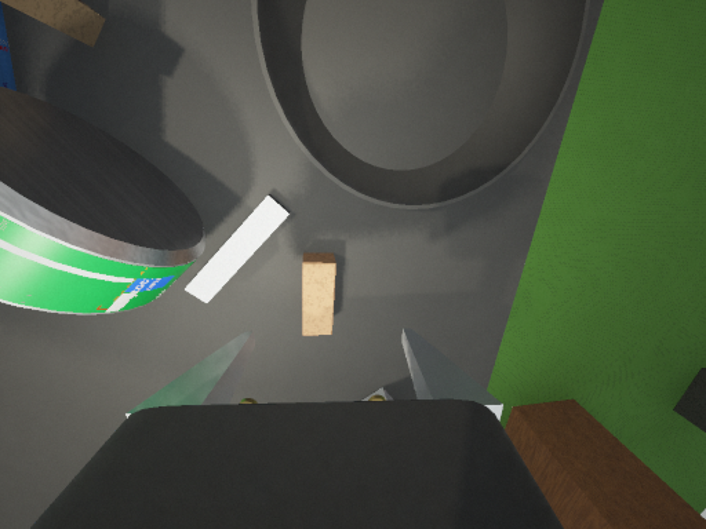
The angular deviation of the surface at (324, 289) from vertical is 90°.
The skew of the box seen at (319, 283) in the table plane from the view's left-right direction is 86°.
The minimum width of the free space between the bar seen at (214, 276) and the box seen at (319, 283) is 23 millimeters.
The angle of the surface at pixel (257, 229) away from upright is 90°.
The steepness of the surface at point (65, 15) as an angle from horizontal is 90°.
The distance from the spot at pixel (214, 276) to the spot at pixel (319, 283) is 63 millimeters.
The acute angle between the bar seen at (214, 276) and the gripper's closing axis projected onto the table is 44°.
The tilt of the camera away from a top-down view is 24°.
